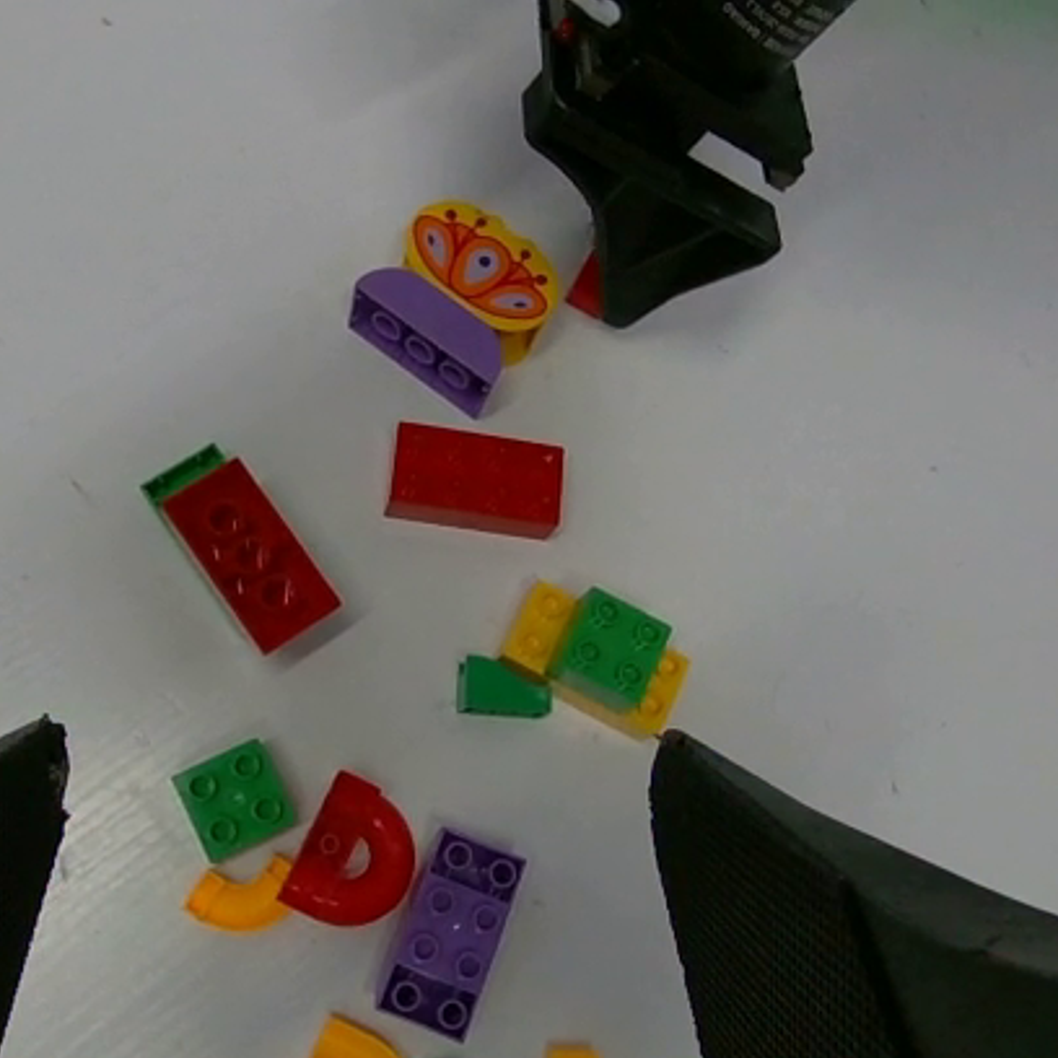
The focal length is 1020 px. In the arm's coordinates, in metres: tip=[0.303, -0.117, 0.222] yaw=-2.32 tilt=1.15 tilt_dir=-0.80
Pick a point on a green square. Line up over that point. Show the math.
Green square: pixel (232, 794)
Where the gripper would land: (307, 832)
Gap right in the image ≈ -0.026 m
Gap up in the image ≈ 0.012 m
Image right, in the arm's axes = (cos(yaw), sin(yaw)) = (cos(-2.32), sin(-2.32)) = (-0.681, -0.732)
Image up, in the arm's axes = (-sin(yaw), cos(yaw)) = (0.732, -0.681)
Move = gap right × image right + gap up × image up = -0.026 × (-0.681, -0.732) + 0.012 × (0.732, -0.681) = (0.026, 0.011) m
Target = tip + move = (0.303, -0.117) + (0.026, 0.011) = (0.329, -0.106) m
Distance to move = √(0.026² + 0.011²) = 0.028 m
Lined up before the move (within 0.02 m)? 0.028 ≥ 0.02, so no
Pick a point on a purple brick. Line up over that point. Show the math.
Purple brick: pixel (429, 333)
Where the gripper would land: (307, 832)
Gap right in the image ≈ 0.037 m
Gap up in the image ≈ 0.181 m
Image right, in the arm's axes = (cos(yaw), sin(yaw)) = (cos(-2.32), sin(-2.32)) = (-0.681, -0.732)
Image up, in the arm's axes = (-sin(yaw), cos(yaw)) = (0.732, -0.681)
Move = gap right × image right + gap up × image up = 0.037 × (-0.681, -0.732) + 0.181 × (0.732, -0.681) = (0.107, -0.150) m
Target = tip + move = (0.303, -0.117) + (0.107, -0.150) = (0.410, -0.267) m
Distance to move = √(0.107² + (-0.150)²) = 0.184 m
Lined up before the move (within 0.02 m)? 0.184 ≥ 0.02, so no
